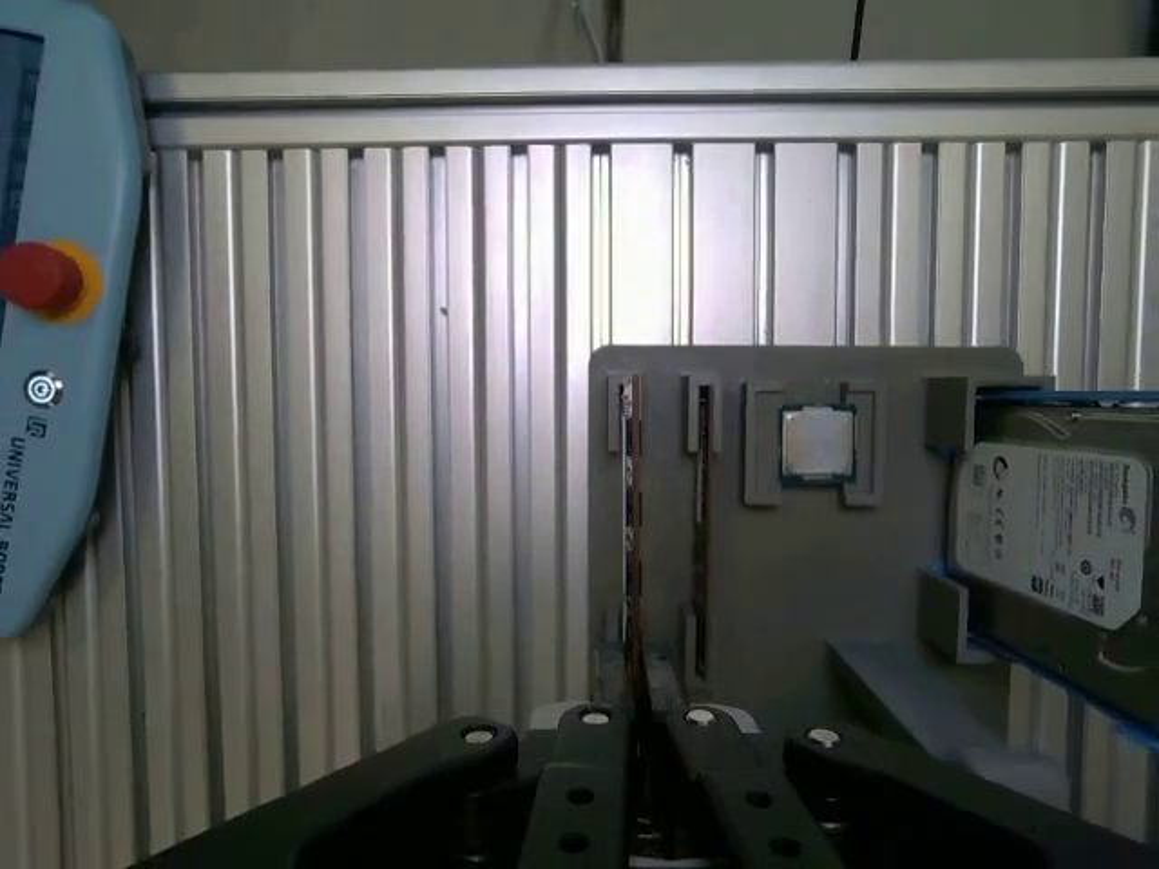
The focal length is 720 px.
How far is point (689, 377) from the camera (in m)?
0.333
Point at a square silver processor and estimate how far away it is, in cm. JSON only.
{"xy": [819, 435], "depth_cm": 32.7}
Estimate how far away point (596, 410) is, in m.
0.343
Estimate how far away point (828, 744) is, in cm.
10.1
